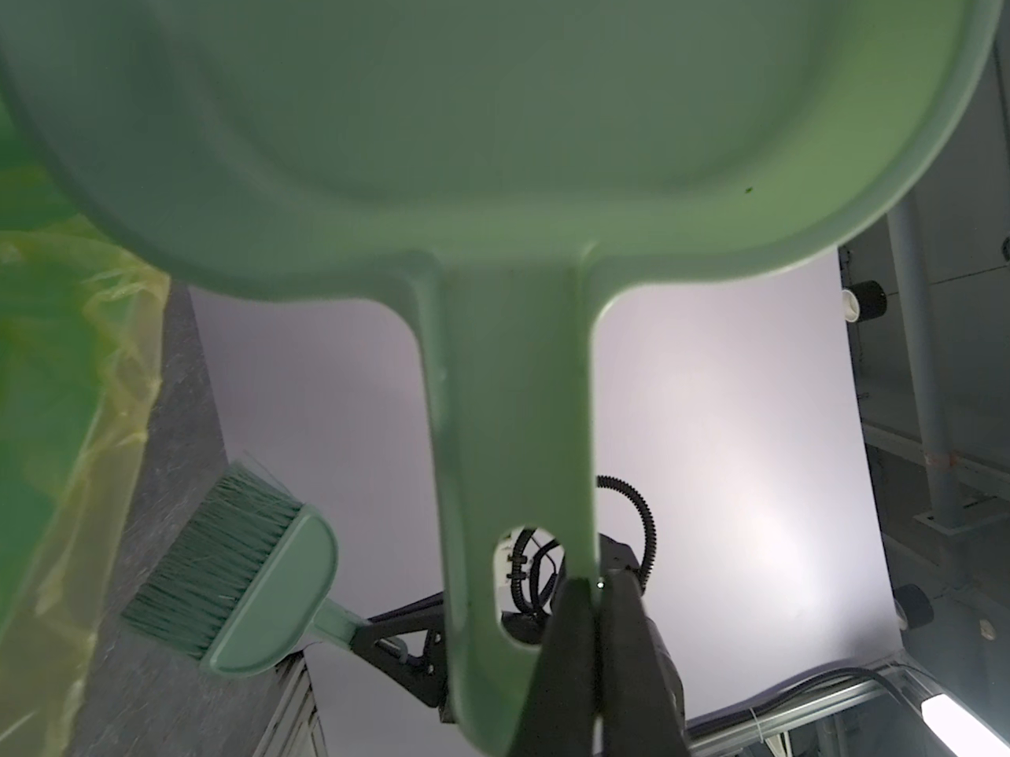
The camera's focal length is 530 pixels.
width of the mint-green brush @ (231, 600) in scene	126 millimetres.
